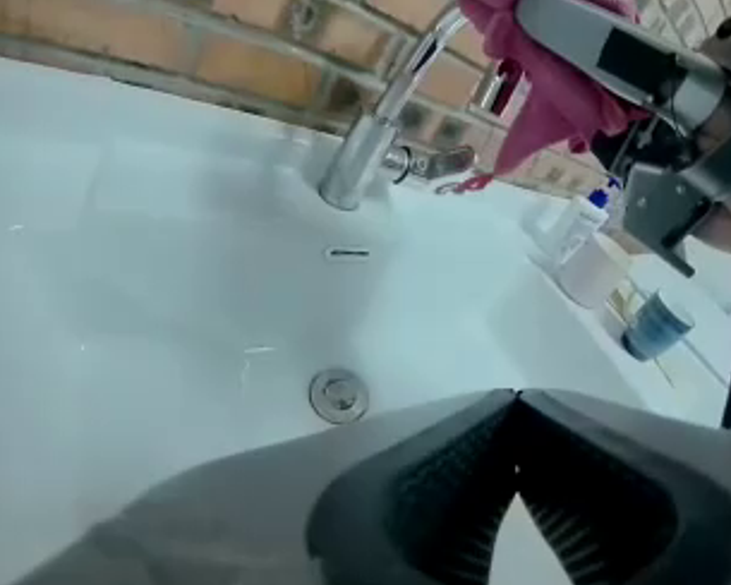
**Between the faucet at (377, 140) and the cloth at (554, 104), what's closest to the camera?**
the cloth

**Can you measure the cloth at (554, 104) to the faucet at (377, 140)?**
20.7 cm

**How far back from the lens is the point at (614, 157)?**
17.9 cm

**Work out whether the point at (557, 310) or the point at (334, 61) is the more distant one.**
the point at (557, 310)

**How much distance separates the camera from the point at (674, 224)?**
14.8 cm

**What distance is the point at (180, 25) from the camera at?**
27.0 cm

